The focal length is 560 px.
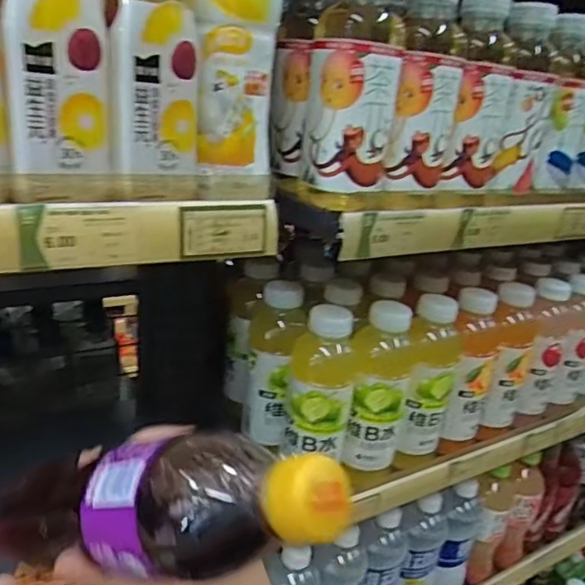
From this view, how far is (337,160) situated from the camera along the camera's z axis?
16.91 inches

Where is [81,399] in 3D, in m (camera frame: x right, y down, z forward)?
(-0.274, 0.140, 0.726)

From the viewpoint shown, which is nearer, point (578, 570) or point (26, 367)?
point (26, 367)

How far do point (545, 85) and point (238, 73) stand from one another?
30.2 cm

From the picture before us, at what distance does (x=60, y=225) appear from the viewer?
333 mm

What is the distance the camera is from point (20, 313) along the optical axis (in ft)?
2.145

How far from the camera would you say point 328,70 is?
420 millimetres

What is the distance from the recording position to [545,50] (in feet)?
1.672

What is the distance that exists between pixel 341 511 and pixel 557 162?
496 millimetres

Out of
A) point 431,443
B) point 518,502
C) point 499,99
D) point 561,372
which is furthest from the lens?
point 518,502

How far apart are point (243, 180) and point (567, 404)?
0.609m

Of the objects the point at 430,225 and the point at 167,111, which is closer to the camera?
the point at 167,111

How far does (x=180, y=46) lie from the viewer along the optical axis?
34.2 cm

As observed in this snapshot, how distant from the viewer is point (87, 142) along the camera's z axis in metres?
0.333

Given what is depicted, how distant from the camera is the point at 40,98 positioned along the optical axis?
1.027 ft

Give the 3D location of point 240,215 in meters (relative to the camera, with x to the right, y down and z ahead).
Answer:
(-0.036, -0.054, 0.390)

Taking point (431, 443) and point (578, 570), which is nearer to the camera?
point (431, 443)

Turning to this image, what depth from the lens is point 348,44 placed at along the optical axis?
1.324 ft

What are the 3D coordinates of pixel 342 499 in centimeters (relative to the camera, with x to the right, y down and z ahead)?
(1.8, 7.4, 19.8)

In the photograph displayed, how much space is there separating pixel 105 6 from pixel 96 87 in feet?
0.148

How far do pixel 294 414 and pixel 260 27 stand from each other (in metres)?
0.337

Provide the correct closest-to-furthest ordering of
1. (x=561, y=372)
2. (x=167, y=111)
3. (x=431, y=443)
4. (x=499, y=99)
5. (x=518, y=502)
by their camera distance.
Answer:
(x=167, y=111)
(x=499, y=99)
(x=431, y=443)
(x=561, y=372)
(x=518, y=502)

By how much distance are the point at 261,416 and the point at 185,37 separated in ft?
1.246
